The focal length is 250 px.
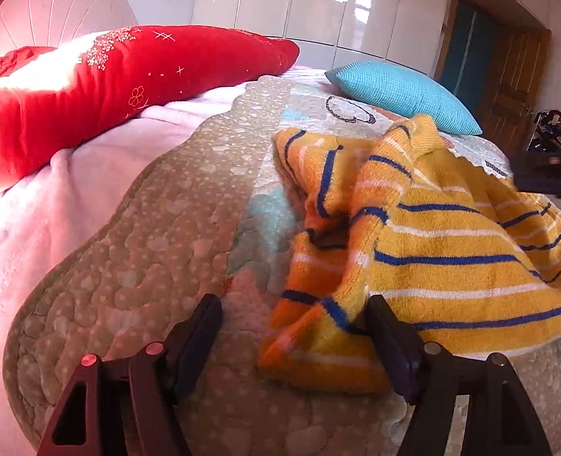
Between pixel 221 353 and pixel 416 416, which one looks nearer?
pixel 416 416

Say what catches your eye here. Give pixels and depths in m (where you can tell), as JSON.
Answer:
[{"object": "red duvet", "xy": [96, 83]}, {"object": "quilted bedspread", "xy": [156, 224], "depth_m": 0.149}, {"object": "turquoise pillow", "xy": [406, 95], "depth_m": 0.488}]

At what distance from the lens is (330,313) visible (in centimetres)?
9.0

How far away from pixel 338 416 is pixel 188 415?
0.058 m

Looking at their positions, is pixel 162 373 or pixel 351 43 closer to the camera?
pixel 162 373

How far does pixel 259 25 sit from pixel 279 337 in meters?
2.279

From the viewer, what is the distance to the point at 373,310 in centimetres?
9.4

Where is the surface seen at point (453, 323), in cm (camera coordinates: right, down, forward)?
(8.7, 4.8, 9.6)

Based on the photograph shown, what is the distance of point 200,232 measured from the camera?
151 millimetres

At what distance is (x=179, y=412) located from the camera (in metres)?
0.068

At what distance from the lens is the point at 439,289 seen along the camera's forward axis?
0.354 feet

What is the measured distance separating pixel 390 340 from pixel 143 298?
11.1 cm

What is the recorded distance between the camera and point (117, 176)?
0.638 feet

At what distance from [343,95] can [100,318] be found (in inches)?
27.58

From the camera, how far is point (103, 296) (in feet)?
0.326

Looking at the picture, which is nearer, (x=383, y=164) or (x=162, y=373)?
(x=162, y=373)

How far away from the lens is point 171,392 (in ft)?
0.193

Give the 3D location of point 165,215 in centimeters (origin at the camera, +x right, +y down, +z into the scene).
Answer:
(-7.9, -0.9, 15.7)
